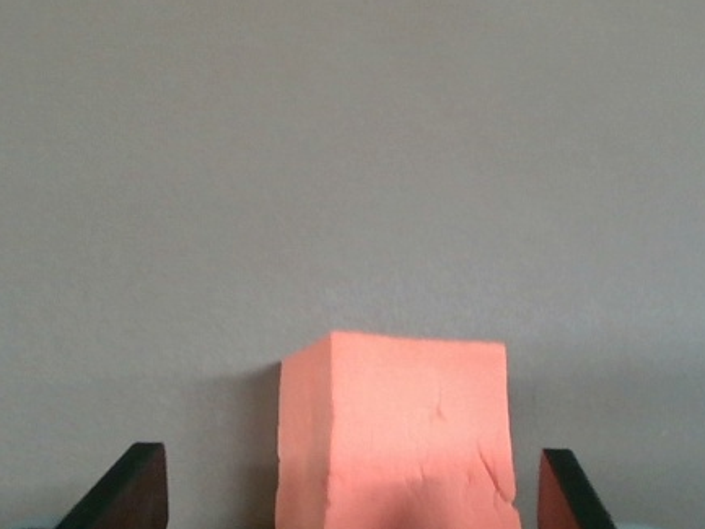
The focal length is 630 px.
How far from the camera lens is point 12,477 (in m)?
0.190

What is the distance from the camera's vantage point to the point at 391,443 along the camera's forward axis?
0.549ft

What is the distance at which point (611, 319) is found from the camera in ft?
0.896

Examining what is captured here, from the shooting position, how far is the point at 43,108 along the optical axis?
224 millimetres

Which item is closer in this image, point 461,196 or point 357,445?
point 357,445

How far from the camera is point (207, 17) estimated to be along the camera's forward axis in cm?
25.4

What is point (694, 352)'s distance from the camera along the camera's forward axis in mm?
283

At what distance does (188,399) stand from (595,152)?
8.56 inches

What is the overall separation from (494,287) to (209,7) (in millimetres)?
163

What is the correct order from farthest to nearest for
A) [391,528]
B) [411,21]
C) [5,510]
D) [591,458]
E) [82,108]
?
[411,21] → [591,458] → [82,108] → [5,510] → [391,528]

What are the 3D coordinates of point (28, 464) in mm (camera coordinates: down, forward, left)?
(59, 192, 95)

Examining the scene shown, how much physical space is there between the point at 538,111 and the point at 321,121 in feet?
0.360

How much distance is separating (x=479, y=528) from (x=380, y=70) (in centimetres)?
18.9

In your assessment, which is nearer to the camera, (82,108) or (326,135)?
(82,108)

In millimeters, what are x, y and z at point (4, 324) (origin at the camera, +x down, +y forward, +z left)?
(18, 201, 107)

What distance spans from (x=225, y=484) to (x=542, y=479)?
0.350ft

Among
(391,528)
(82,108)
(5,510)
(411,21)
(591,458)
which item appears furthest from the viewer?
(411,21)

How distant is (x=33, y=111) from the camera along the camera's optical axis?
0.222m

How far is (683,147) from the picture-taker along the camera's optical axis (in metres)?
0.321

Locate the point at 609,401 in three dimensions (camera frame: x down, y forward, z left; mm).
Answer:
(58, 261, -109)

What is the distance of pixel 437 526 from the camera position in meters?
0.165

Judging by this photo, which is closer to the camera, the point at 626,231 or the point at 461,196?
the point at 461,196

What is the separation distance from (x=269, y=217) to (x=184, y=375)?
0.064 meters
